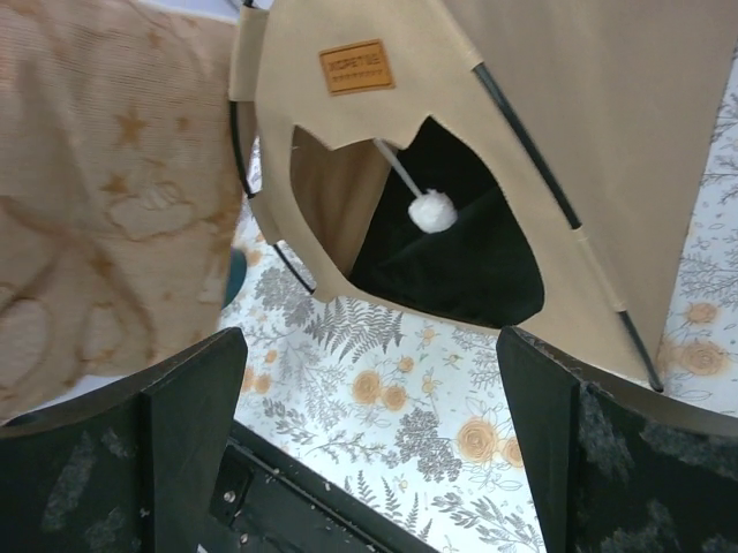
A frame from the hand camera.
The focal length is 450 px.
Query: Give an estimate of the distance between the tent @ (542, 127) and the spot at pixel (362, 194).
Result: 34.2cm
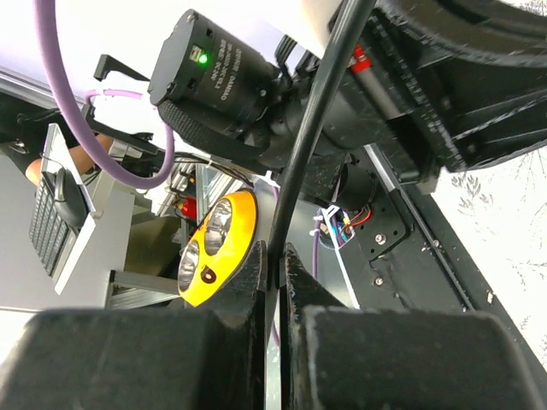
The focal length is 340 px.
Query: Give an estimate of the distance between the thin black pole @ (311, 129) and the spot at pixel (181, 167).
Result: 127.3cm
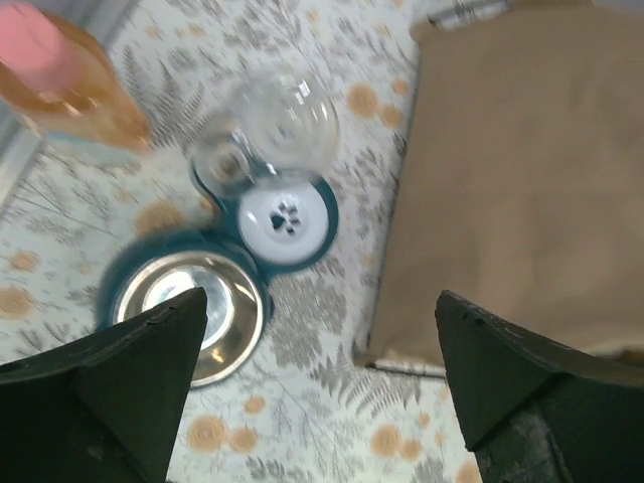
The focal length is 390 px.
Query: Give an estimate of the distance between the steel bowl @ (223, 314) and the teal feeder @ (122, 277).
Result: 9.9cm
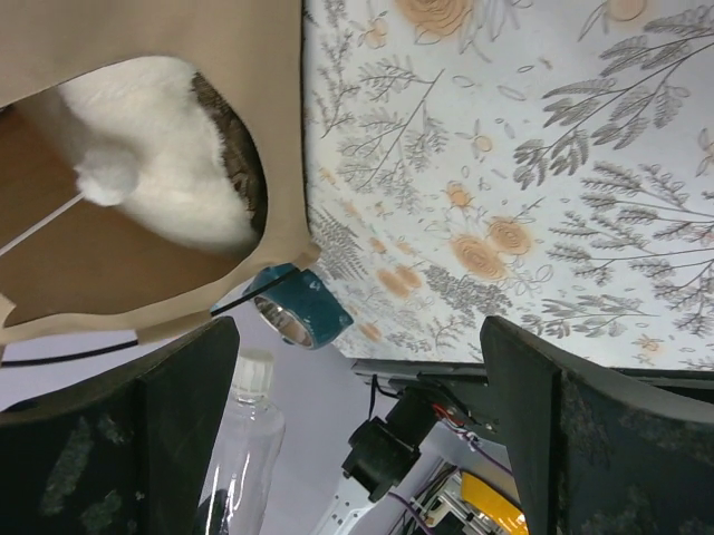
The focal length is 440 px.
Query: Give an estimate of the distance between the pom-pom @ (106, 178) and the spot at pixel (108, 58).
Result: 12.3cm
